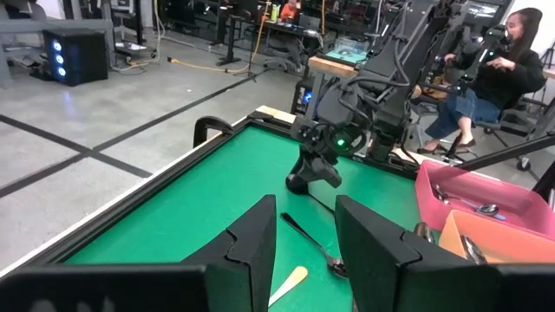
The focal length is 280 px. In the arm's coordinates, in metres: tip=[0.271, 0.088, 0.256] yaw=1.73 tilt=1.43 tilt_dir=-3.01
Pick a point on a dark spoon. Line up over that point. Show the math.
Dark spoon: at (336, 265)
Where the gripper would land: below the image
Offset right in the image ≈ 0.122 m
Offset up in the image ≈ 0.203 m
Image right, in the arm's axes = (cos(yaw), sin(yaw)) = (cos(1.73), sin(1.73)) = (-0.159, 0.987)
Image up, in the arm's axes = (-sin(yaw), cos(yaw)) = (-0.987, -0.159)
Move = offset right × image right + offset up × image up = 0.122 × (-0.159, 0.987) + 0.203 × (-0.987, -0.159) = (-0.220, 0.088) m
Goal = tip + move = (0.271, 0.088) + (-0.220, 0.088) = (0.051, 0.176) m
Length of the move = √((-0.220)² + 0.088²) = 0.237 m
Lined up already (within 0.02 m)? 0.237 ≥ 0.02, so no
